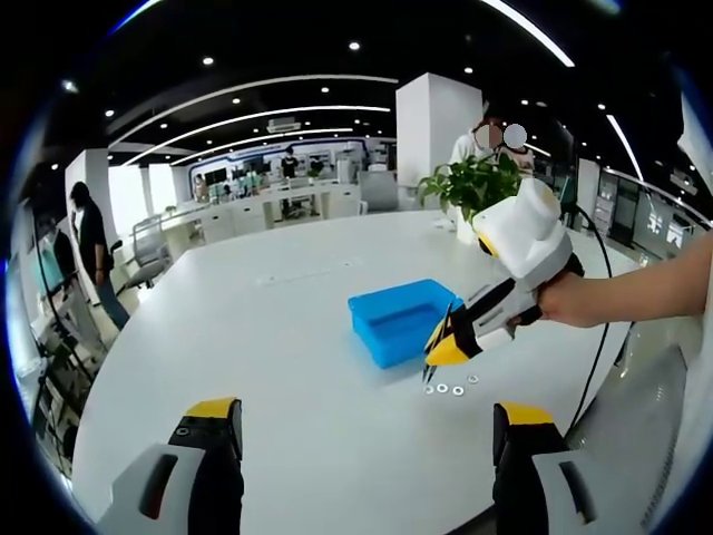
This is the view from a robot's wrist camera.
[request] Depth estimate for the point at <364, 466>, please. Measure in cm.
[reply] approx. 19.4 centimeters
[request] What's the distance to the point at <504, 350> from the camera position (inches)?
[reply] approx. 12.9 inches
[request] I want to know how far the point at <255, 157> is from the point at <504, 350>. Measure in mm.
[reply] approx. 5880 millimeters
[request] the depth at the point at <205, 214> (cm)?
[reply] approx. 203.9 centimeters
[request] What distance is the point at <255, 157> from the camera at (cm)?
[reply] approx. 438.0 centimeters
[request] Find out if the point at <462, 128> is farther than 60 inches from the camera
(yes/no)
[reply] yes
